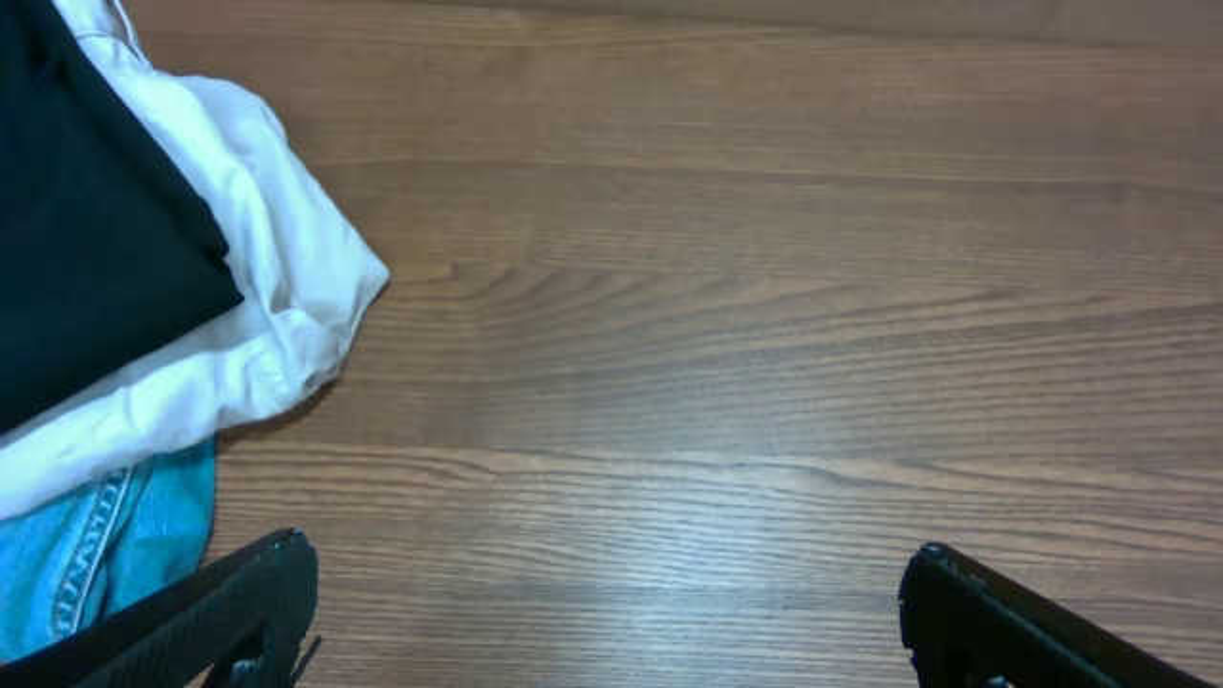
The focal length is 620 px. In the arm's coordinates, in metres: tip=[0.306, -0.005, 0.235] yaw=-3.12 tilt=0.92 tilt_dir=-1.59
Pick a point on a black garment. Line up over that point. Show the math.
Black garment: at (117, 279)
Going straight down, the gripper lands at: (582, 628)
Gap right in the picture ~ -0.205 m
Gap up in the picture ~ 0.128 m
Picture right, in the arm's axes = (cos(yaw), sin(yaw)) = (cos(-3.12), sin(-3.12)) = (-1.000, -0.022)
Picture up, in the arm's axes = (-sin(yaw), cos(yaw)) = (0.022, -1.000)
Move = gap right * picture right + gap up * picture up = -0.205 * (-1.000, -0.022) + 0.128 * (0.022, -1.000) = (0.208, -0.123) m
New position = tip + move = (0.306, -0.005) + (0.208, -0.123) = (0.514, -0.128) m
Distance to move = sqrt(0.208**2 + (-0.123)**2) = 0.242 m
Already lined up (within 0.02 m)? 0.242 >= 0.02, so no
